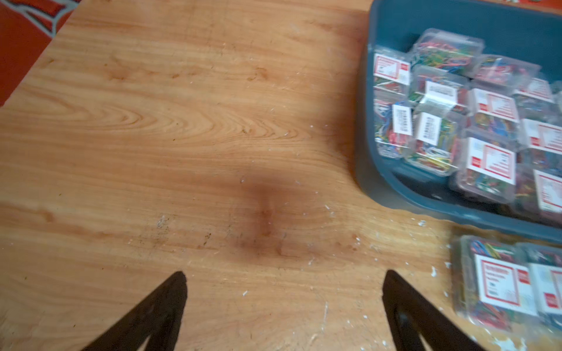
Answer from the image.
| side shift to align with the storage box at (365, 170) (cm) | right by 7 |
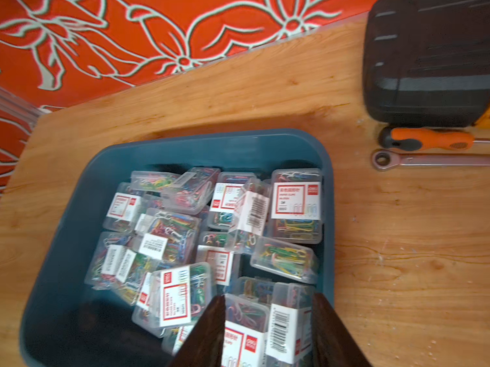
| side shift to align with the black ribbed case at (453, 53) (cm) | right by 17 |
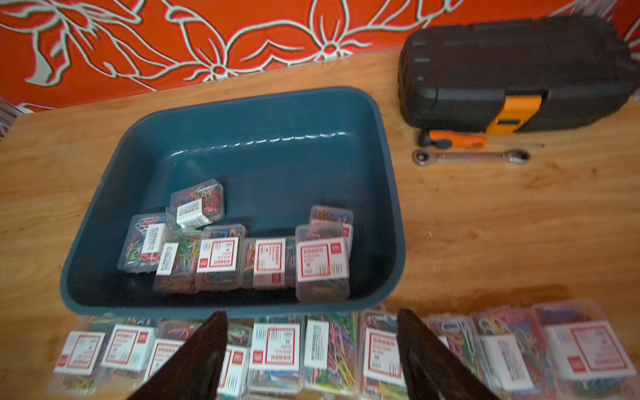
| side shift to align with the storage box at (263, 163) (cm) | left by 8 |
